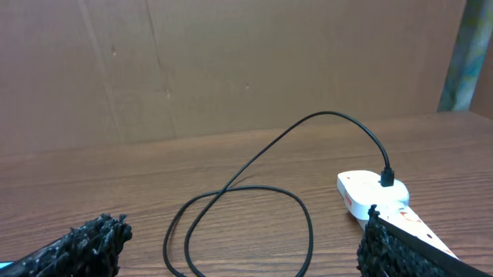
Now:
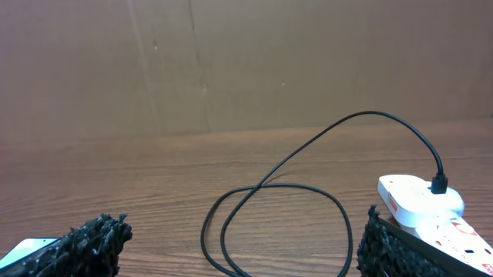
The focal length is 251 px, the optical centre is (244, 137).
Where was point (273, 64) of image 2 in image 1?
[236, 68]
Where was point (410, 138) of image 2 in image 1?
[367, 135]
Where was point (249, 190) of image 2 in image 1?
[215, 195]
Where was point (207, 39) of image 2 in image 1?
[168, 44]
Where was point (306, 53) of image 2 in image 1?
[267, 57]
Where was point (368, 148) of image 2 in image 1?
[329, 146]
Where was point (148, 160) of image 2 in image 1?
[110, 170]
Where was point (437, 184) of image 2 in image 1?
[385, 177]
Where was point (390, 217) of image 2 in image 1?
[347, 211]
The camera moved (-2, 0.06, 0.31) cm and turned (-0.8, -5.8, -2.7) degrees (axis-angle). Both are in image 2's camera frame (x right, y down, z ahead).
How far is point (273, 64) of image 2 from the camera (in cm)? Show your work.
In image 1: (236, 68)
Lens distortion: small
Without the rotation = (236, 68) rotated by (0.8, 5.8, 2.7) degrees = (265, 64)
Shift in x = 265 - 273 = -8 px, too small to triangulate
Estimated depth ≈ 57.4 cm
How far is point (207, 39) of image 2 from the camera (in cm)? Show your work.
In image 1: (168, 44)
Lens distortion: small
Without the rotation = (168, 44) rotated by (0.8, 5.8, 2.7) degrees = (199, 39)
Shift in x = 199 - 207 = -8 px, too small to triangulate
Estimated depth ≈ 56.9 cm
